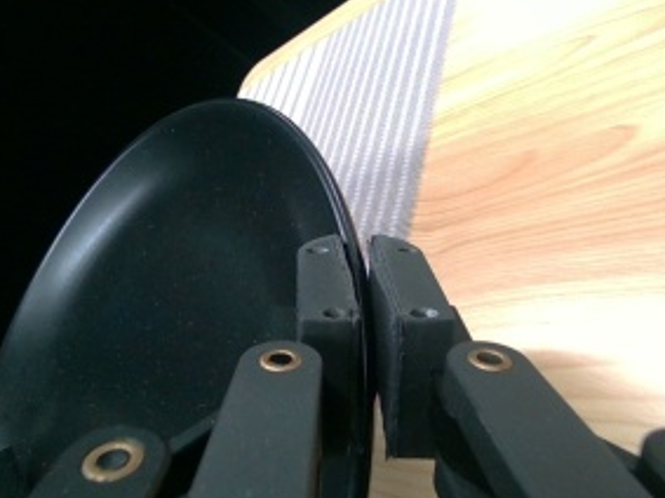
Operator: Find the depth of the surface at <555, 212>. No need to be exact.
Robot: Around 221mm.
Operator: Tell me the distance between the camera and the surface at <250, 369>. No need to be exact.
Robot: It's about 68mm away.
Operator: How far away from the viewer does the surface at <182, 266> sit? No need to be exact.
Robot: 199mm.
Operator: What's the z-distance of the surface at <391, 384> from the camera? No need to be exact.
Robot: About 78mm.
